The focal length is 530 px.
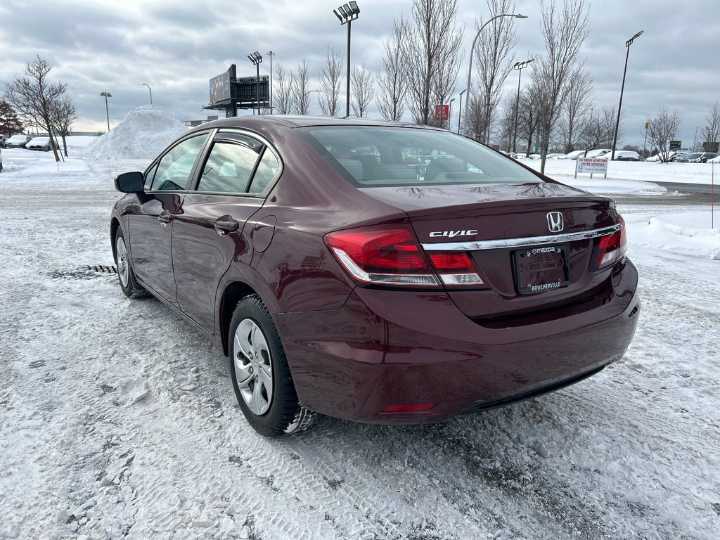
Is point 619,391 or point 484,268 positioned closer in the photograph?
point 484,268

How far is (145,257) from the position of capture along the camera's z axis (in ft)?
13.5

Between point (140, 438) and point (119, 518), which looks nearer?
point (119, 518)

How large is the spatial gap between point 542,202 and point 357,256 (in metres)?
0.84

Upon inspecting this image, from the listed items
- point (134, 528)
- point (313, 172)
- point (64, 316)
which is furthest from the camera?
point (64, 316)

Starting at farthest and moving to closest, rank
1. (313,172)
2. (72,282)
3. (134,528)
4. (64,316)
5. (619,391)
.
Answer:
1. (72,282)
2. (64,316)
3. (619,391)
4. (313,172)
5. (134,528)

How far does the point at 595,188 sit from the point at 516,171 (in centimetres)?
2269

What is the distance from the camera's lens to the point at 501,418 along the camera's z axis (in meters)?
2.88

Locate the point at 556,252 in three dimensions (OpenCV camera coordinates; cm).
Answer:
(83, -8, 223)

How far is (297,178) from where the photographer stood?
8.33 ft

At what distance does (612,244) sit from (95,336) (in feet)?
11.6

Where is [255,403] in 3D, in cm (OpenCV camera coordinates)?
(-53, 67, 266)

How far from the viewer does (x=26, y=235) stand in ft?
26.1

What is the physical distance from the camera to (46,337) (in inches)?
154

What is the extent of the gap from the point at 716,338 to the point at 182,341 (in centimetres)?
405

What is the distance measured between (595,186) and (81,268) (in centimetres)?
2380

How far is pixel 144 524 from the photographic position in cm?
206

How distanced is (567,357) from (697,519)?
79 cm

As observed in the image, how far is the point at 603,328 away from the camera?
2.37 meters

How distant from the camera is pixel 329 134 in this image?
2920 mm

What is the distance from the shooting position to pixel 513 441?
2654 mm

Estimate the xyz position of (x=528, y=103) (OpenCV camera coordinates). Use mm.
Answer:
(10384, -10297, 32656)

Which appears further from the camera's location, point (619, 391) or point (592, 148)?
point (592, 148)
